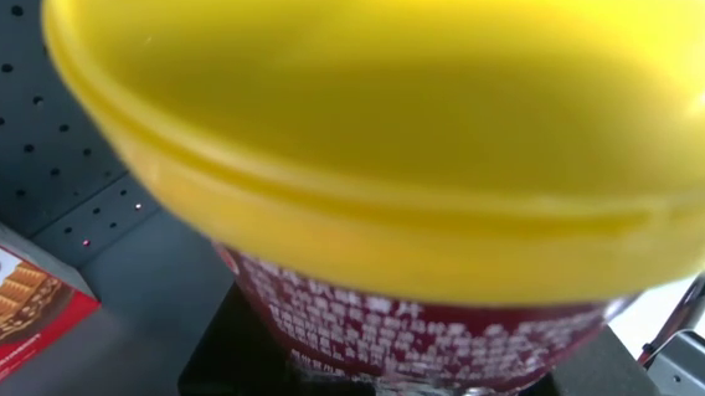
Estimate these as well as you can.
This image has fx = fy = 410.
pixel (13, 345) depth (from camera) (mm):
293
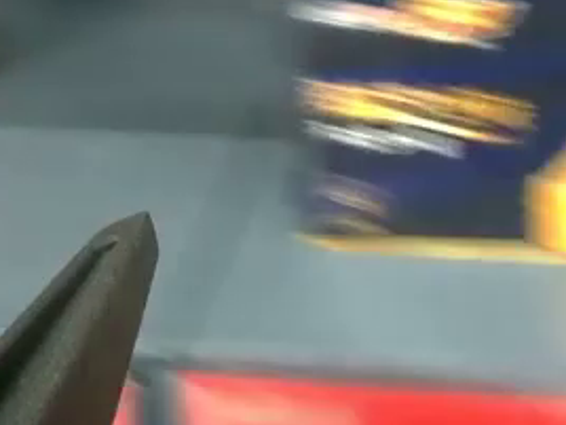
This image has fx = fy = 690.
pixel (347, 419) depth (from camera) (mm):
213
